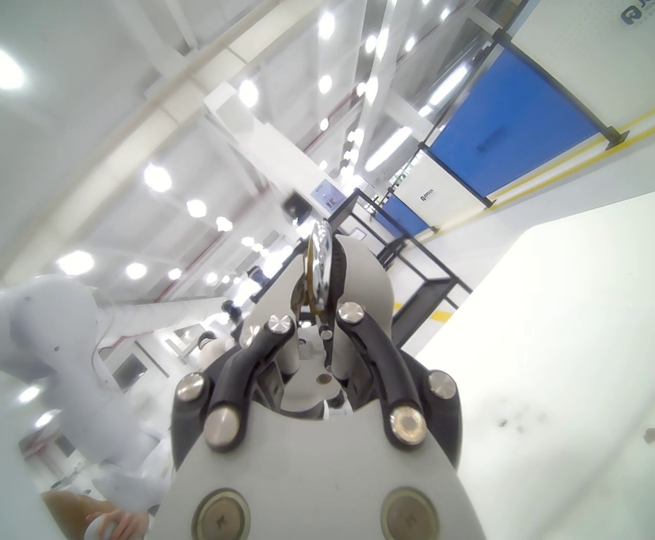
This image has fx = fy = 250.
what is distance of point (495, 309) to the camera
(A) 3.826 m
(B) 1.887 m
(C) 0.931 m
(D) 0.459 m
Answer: (D)
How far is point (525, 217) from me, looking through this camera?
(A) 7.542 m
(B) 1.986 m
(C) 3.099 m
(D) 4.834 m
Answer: (B)
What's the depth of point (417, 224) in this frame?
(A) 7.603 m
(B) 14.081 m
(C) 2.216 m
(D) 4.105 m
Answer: (D)
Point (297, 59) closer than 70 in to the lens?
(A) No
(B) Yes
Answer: (A)
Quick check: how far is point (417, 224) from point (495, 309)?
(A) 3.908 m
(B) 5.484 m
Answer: (A)
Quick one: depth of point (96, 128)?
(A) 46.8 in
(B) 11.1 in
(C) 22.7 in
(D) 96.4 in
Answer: (D)
